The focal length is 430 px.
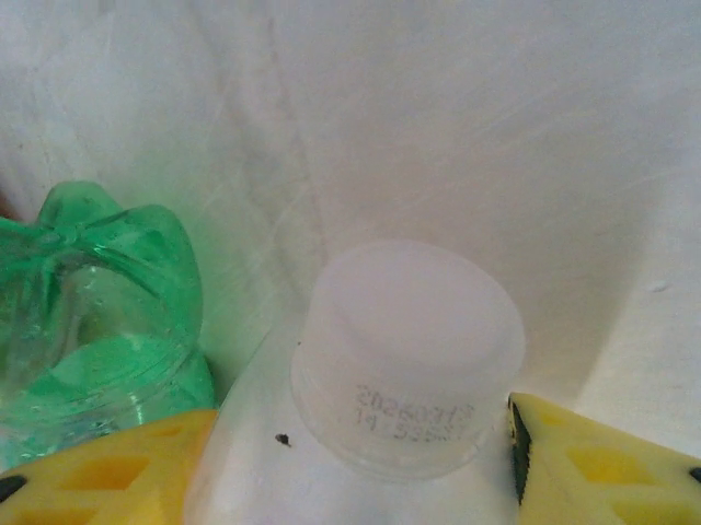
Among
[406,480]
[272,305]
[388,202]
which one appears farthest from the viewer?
[272,305]

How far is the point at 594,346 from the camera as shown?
0.280 feet

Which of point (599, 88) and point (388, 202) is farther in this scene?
point (388, 202)

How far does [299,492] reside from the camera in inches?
2.41

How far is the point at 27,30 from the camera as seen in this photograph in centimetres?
10.9

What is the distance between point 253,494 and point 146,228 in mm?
76

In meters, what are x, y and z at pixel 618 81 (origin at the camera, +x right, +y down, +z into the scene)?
(0.040, -0.026, 0.062)

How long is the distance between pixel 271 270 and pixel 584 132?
79 mm

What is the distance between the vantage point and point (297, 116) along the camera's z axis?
88 mm

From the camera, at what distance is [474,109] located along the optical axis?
7.2 centimetres

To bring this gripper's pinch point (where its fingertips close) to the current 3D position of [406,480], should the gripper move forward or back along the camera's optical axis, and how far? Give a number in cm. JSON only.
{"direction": "back", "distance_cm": 3.2}

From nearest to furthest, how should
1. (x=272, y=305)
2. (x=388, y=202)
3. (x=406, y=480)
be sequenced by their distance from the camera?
1. (x=406, y=480)
2. (x=388, y=202)
3. (x=272, y=305)

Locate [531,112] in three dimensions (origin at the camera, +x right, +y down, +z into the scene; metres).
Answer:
(0.030, -0.024, 0.069)

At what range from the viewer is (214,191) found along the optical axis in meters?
0.11

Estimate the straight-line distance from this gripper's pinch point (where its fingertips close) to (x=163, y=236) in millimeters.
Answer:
69

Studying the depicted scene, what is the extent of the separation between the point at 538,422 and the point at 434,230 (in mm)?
40

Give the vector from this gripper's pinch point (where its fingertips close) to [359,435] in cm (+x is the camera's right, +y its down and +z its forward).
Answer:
(0.1, -1.1, -3.2)

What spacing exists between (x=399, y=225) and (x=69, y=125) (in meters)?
0.10

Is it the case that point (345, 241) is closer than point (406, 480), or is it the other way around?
point (406, 480)

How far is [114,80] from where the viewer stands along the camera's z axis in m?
0.10

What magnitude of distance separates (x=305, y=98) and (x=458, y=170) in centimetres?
3.3

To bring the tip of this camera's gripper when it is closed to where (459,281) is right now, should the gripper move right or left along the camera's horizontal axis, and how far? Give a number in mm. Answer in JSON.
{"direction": "right", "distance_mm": 17}

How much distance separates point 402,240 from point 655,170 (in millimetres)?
45

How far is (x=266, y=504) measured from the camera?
61 millimetres

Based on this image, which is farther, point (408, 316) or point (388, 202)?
point (388, 202)

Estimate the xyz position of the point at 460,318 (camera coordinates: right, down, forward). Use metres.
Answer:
(0.017, 0.008, 0.064)

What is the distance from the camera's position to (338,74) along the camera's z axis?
0.08 metres
